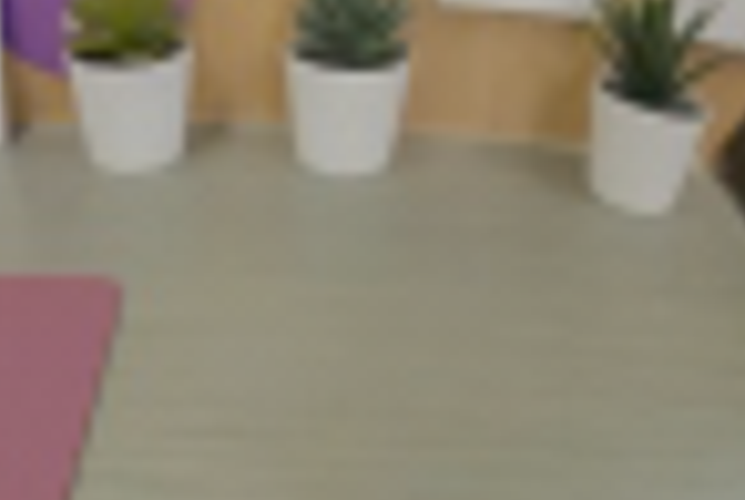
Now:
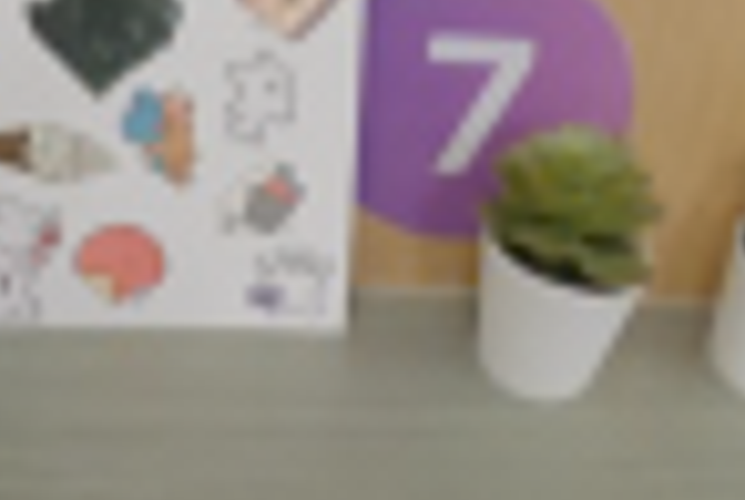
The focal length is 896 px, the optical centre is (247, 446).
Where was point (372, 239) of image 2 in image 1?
[19, 76]
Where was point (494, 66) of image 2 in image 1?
out of view
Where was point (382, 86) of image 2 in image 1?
out of view
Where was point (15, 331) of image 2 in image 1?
out of view
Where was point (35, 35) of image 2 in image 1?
out of view
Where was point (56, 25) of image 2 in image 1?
out of view
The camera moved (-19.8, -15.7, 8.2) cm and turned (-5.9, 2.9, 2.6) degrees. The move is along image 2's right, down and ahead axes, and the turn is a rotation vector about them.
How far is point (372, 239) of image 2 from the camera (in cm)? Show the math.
Match in image 1: (19, 76)
Lens distortion: too large to triangulate
Estimated depth ≈ 34.3 cm
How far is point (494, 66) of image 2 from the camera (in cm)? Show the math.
Match in image 1: out of view, so can't triangulate
Estimated depth ≈ 28.3 cm
